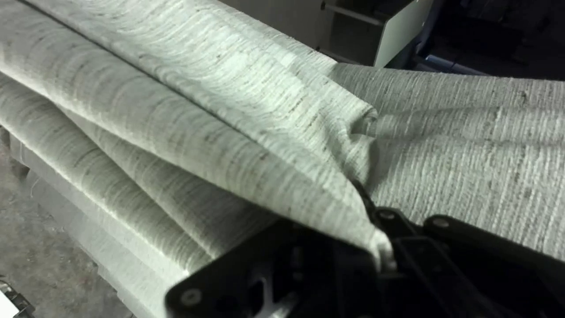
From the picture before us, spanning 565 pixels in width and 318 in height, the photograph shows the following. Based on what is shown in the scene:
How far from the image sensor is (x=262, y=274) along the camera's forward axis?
9.9 cm

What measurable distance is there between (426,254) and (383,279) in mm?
16

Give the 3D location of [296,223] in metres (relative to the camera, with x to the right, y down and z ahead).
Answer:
(0.005, 0.023, 0.117)

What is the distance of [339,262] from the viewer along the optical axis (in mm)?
93

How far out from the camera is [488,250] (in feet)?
0.343

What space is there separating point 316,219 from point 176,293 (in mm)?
48

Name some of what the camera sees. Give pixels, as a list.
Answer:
- curtain (185, 119)

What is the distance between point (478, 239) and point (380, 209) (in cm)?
3.5

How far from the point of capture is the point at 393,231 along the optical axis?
0.117m

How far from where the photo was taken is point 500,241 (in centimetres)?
10.9

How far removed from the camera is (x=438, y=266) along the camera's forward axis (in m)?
0.091

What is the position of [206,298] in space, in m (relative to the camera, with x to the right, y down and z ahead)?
(-0.020, 0.036, 0.085)

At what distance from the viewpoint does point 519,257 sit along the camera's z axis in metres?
0.101

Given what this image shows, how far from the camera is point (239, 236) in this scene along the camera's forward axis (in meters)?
0.137

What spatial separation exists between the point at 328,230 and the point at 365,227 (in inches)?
0.48
